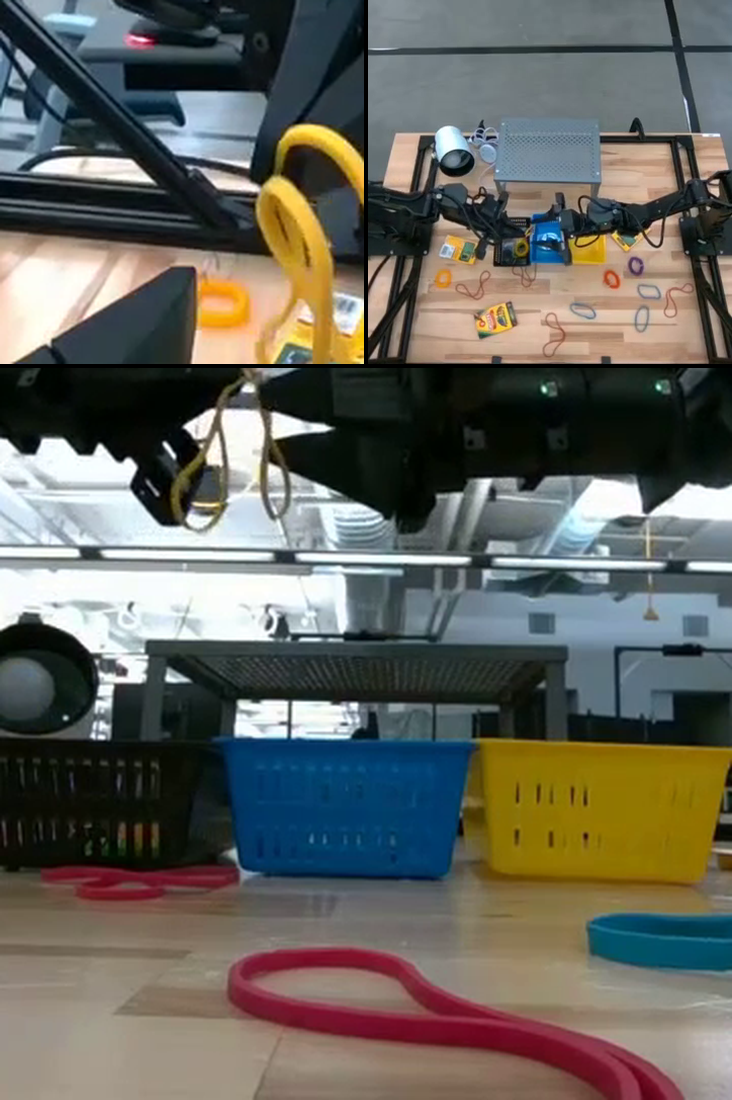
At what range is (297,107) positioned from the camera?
119 mm

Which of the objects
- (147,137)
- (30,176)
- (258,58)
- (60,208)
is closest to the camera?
(258,58)

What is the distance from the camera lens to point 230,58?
0.83 m

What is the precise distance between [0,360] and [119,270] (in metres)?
0.12

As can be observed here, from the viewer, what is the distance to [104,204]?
57.8cm

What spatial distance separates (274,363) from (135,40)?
22.40 inches

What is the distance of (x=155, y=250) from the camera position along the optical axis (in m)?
0.54

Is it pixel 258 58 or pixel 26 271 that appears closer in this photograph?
pixel 258 58

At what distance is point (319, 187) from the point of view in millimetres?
123

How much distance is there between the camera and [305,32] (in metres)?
0.13

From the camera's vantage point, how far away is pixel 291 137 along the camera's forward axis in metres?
0.11

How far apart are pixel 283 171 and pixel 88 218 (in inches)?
17.71

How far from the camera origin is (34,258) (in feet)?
1.75

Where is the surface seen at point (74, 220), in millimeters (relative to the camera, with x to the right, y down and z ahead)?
(-87, 32, 554)

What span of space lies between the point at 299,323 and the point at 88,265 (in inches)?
7.11

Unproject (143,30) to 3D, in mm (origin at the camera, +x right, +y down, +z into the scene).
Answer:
(-48, -202, 876)

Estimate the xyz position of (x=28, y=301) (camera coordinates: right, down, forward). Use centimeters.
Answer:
(-10.7, 8.5, 47.9)

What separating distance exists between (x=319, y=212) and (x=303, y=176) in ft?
1.36

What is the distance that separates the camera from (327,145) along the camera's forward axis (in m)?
0.10

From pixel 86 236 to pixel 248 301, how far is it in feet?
0.54

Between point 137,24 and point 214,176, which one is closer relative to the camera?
point 214,176

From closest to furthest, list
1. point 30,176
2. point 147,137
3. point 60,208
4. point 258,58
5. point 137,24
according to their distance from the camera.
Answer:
point 258,58 → point 147,137 → point 60,208 → point 30,176 → point 137,24
